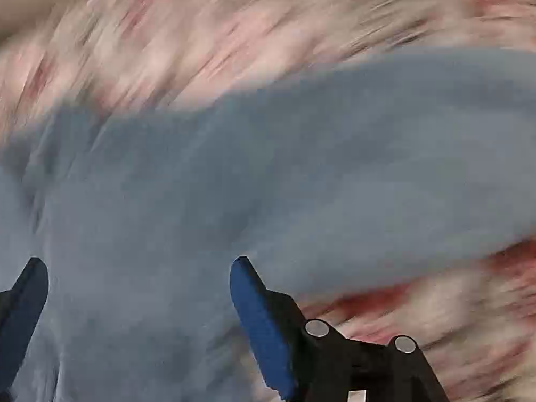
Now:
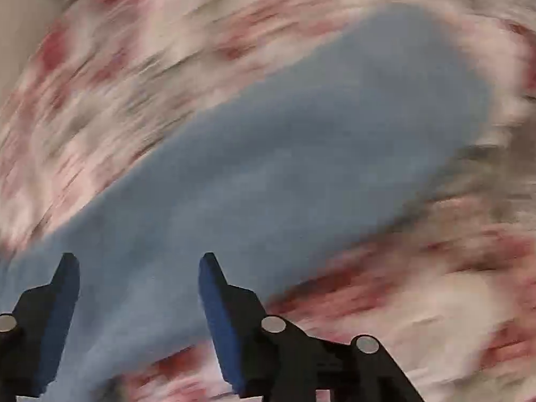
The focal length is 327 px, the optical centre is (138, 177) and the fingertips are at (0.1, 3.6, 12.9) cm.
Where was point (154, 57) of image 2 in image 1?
out of view
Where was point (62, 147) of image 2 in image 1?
[241, 8]
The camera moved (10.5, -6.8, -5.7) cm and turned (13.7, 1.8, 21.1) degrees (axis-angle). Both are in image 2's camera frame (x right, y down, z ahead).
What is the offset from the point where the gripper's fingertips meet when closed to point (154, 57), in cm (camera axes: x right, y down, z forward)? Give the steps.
In image 1: out of view, so can't triangulate
Depth by eye ≈ 23.4 cm
Right of the camera ≈ 1.2 cm
Down from the camera ≈ -9.0 cm
Offset = (right, down, depth) - fingertips = (1.2, -9.0, 23.4) - (0.1, 3.6, 12.9) = (1.1, -12.6, 10.5) cm
Between the fingers? no
